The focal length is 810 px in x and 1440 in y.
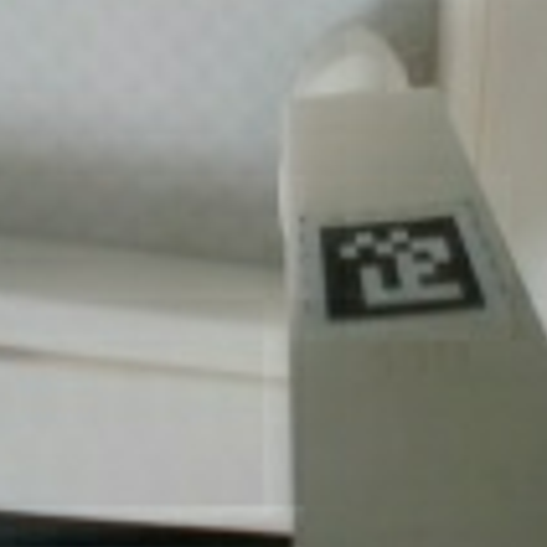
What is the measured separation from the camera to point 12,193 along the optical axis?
8.20 inches

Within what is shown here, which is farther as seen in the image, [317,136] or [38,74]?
[38,74]

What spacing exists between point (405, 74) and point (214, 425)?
2.54 inches

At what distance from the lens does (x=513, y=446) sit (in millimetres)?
83

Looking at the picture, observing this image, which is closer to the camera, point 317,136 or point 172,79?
point 317,136

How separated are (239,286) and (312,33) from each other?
3.9 cm

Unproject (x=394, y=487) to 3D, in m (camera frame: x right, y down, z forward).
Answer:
(0.012, 0.012, 0.080)

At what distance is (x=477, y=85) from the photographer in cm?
17.3

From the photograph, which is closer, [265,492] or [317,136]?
[317,136]

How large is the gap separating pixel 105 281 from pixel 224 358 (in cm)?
3.1

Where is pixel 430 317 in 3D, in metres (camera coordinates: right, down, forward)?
(0.020, 0.003, 0.102)

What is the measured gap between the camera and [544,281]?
0.588 feet

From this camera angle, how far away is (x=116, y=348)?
18.6cm

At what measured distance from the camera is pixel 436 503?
3.08 inches

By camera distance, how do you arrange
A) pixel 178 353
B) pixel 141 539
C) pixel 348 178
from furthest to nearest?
pixel 141 539, pixel 178 353, pixel 348 178

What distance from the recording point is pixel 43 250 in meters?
0.206

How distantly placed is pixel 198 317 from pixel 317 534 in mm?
111

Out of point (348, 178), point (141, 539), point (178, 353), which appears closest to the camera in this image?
point (348, 178)

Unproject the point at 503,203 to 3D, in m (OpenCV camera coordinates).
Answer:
(0.051, -0.009, 0.177)

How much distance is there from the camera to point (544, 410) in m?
0.087

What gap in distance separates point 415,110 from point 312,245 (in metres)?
0.045

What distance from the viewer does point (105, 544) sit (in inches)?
8.77
